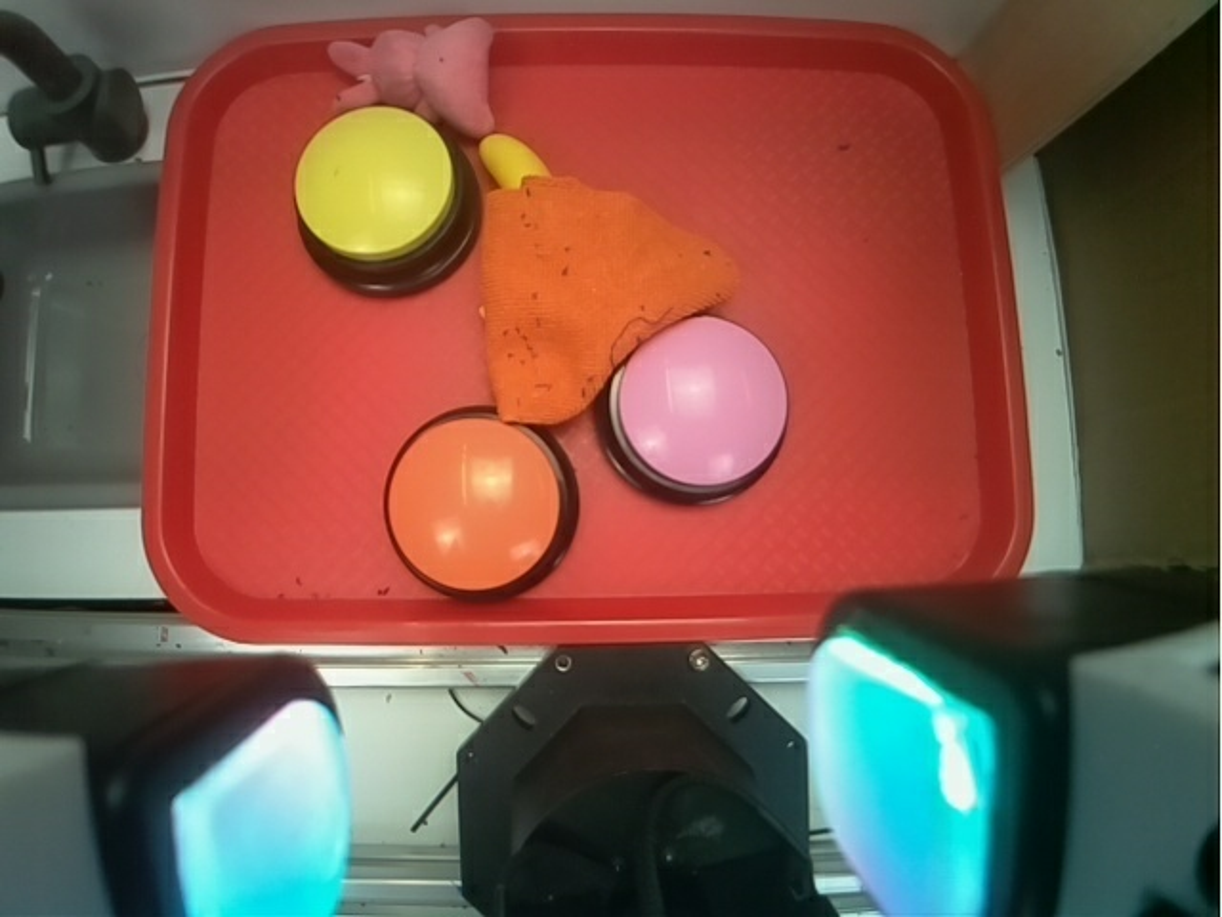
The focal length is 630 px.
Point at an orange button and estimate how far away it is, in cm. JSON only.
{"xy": [478, 503], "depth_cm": 27.0}
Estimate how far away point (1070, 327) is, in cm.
31.3
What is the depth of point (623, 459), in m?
0.284
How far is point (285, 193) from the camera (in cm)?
31.6
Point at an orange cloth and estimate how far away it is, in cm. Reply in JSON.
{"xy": [573, 297], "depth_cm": 26.9}
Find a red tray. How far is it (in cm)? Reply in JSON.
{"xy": [879, 249], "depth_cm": 31.5}
